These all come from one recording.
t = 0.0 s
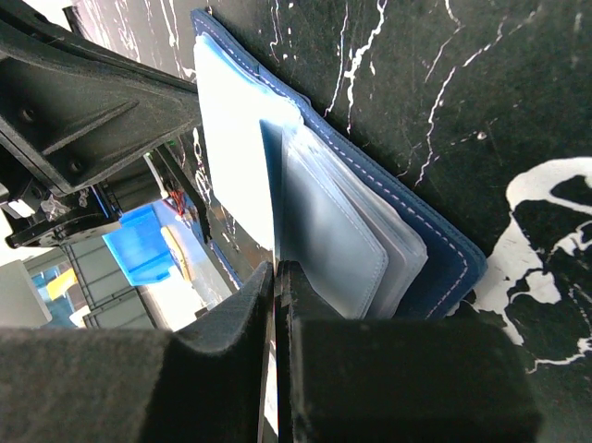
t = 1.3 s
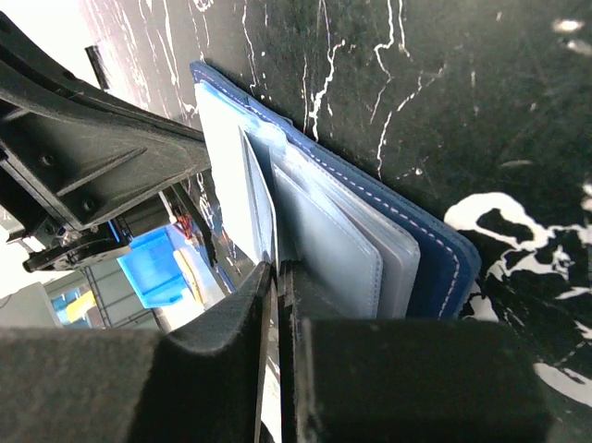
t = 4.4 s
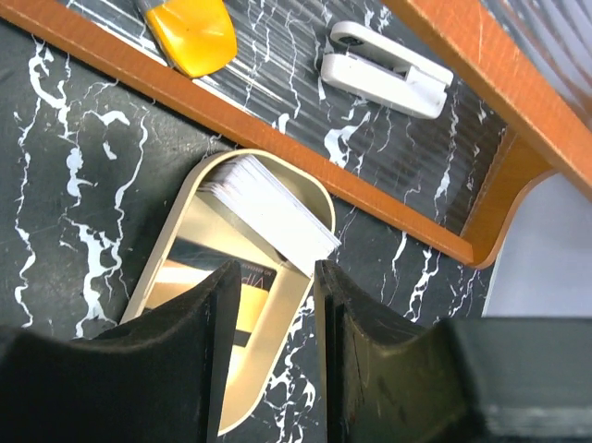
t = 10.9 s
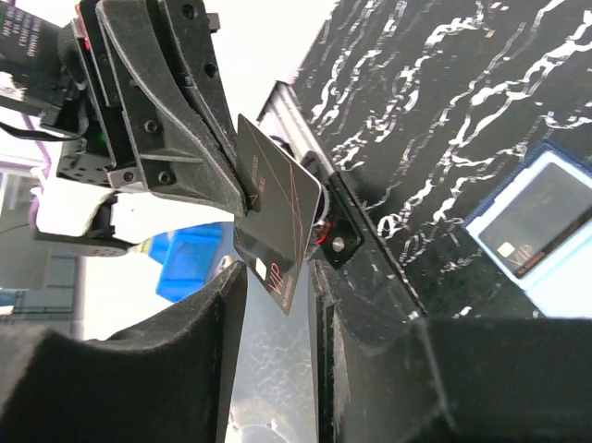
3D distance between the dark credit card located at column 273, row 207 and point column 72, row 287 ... 2545 mm
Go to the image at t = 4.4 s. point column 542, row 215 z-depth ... 418 mm
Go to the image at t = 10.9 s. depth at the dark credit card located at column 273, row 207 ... 152 mm
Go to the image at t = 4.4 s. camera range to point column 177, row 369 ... 71 mm
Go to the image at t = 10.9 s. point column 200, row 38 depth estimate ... 190 mm
